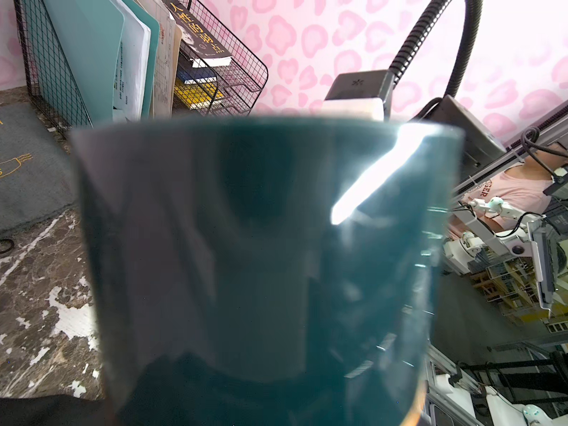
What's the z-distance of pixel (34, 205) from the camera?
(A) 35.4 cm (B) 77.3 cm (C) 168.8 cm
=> (A)
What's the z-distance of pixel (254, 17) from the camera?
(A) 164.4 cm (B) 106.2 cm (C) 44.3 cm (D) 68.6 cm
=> (D)
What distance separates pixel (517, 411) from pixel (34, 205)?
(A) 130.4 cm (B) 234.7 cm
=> (A)
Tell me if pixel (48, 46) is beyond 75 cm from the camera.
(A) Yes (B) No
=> (B)
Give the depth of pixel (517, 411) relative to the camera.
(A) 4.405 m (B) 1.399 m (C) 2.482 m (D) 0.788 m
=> (D)
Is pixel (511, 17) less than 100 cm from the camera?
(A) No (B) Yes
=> (B)
